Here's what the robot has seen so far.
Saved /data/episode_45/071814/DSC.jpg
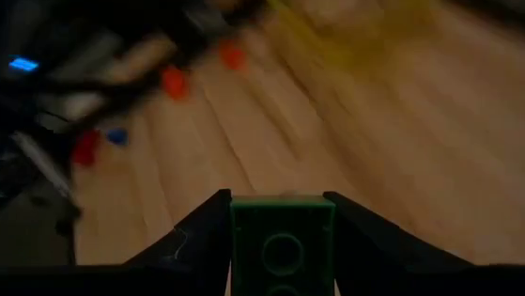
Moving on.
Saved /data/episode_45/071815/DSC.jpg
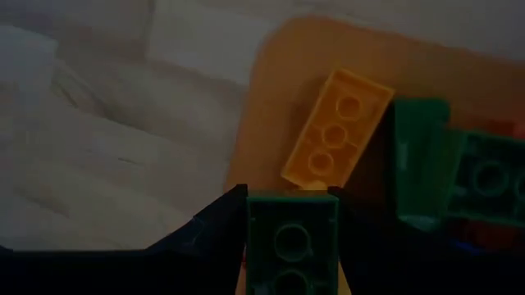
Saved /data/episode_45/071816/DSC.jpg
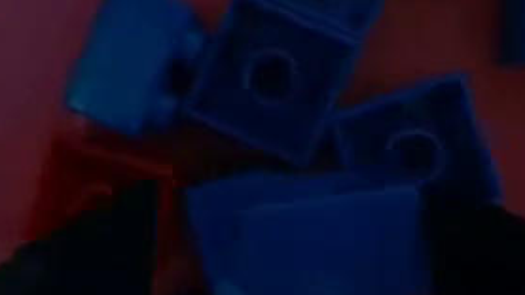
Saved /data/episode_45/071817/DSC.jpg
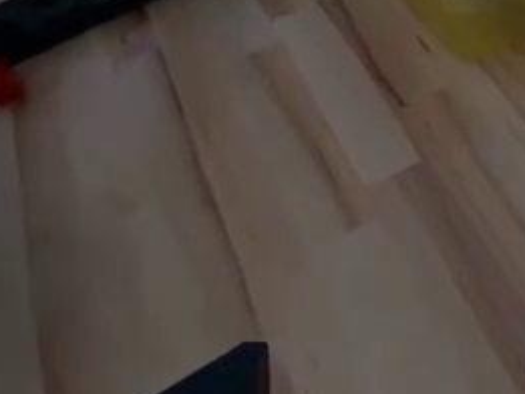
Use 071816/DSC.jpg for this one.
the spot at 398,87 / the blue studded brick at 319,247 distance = 63 millimeters
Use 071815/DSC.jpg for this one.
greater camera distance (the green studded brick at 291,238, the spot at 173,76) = the spot at 173,76
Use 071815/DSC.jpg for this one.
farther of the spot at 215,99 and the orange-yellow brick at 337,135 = the spot at 215,99
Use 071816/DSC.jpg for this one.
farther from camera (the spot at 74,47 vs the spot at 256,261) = the spot at 74,47
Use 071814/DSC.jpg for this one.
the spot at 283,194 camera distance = 409 millimeters
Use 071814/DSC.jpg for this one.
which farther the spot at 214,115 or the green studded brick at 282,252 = the spot at 214,115
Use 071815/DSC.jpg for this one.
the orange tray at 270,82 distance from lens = 164 millimeters
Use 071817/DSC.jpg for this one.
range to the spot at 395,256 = 384 millimeters
